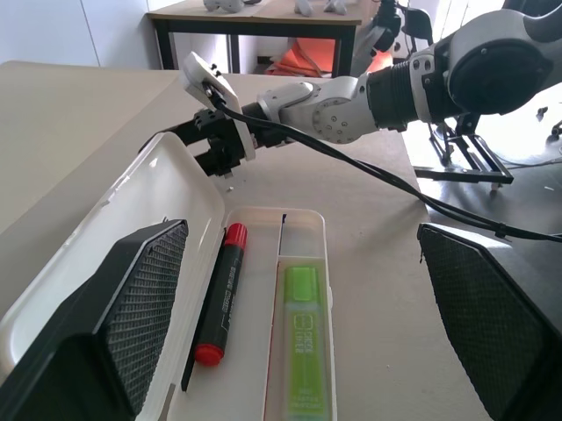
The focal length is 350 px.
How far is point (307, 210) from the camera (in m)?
0.322
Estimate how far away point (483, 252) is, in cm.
7.2
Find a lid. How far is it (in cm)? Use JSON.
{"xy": [164, 184], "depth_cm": 27.3}
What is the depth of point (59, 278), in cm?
17.5
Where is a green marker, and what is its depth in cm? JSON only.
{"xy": [305, 399], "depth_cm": 19.8}
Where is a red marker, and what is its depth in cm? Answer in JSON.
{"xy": [212, 344], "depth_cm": 21.8}
